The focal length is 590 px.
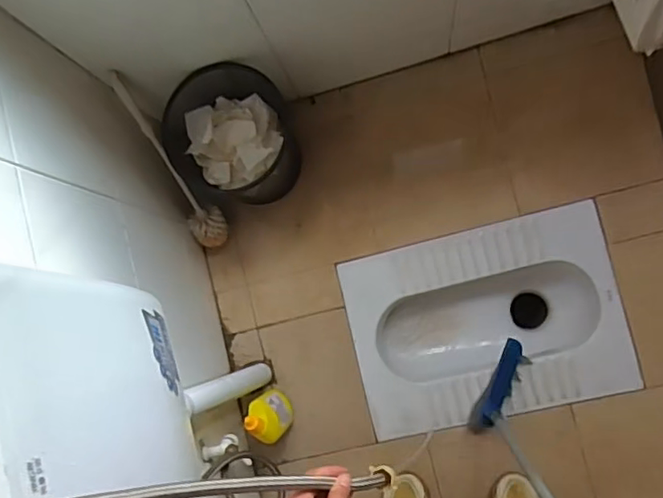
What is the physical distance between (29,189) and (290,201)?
1.971 feet

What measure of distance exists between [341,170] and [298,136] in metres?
0.114

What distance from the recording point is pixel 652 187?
1139 mm

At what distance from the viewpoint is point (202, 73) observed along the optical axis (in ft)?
3.467

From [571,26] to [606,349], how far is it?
2.045ft

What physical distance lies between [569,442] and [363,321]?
46.9 cm

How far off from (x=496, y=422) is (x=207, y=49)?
82.7 cm

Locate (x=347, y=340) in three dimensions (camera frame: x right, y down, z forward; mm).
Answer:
(32, 192, 1200)

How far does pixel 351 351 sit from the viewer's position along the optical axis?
47.04 inches

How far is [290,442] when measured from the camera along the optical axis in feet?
3.882

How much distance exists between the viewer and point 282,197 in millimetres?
1237

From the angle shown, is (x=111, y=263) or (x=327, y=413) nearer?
(x=111, y=263)

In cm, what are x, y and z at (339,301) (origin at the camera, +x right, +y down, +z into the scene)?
(1.5, 11.1, 121.1)

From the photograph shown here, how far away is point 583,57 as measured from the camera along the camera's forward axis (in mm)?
1171

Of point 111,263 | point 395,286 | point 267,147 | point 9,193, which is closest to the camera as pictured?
point 9,193

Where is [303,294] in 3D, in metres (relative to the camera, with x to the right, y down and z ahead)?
(-0.060, 0.098, 1.226)

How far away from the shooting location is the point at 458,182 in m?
1.222

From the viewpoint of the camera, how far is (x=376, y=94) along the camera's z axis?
125.1 cm

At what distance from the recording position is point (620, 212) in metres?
1.147

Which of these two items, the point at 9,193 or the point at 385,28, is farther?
the point at 385,28

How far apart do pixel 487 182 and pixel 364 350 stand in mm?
422

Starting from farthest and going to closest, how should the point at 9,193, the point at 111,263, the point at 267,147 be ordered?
1. the point at 267,147
2. the point at 111,263
3. the point at 9,193

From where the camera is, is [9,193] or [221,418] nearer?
[9,193]
